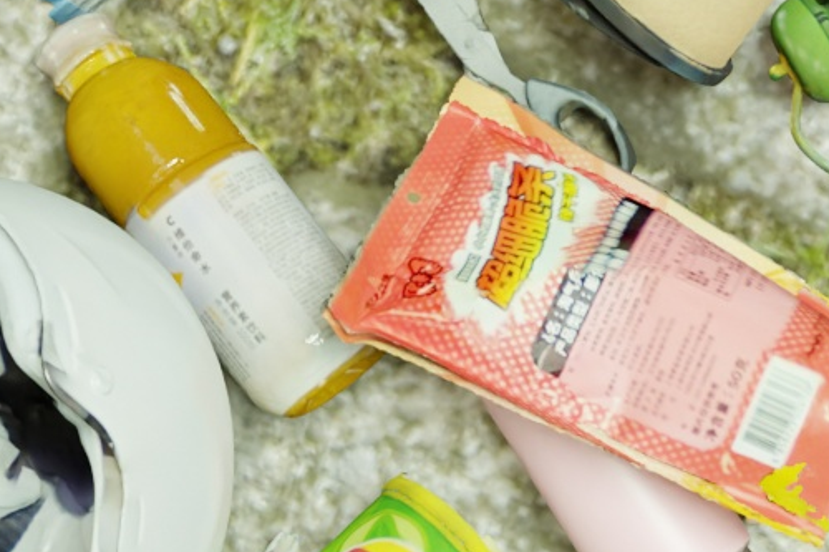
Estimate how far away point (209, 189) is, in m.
0.611
